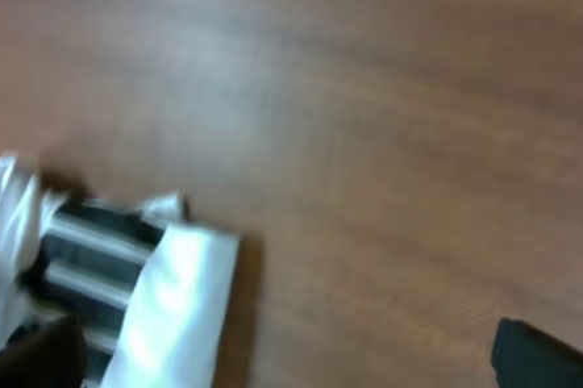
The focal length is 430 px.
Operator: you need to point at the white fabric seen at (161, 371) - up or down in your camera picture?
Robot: down
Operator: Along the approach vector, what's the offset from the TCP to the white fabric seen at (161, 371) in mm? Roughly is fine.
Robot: 132
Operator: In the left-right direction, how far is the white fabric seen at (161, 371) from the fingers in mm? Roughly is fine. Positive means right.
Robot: -92
